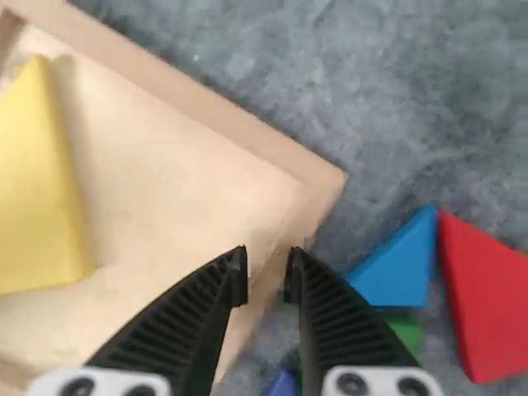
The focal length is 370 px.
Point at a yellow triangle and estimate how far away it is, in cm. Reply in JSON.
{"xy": [43, 241], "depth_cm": 12.5}
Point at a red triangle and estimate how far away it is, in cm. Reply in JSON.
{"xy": [484, 272], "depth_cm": 12.4}
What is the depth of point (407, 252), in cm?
12.1
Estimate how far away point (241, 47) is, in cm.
11.5
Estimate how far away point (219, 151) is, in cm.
12.5
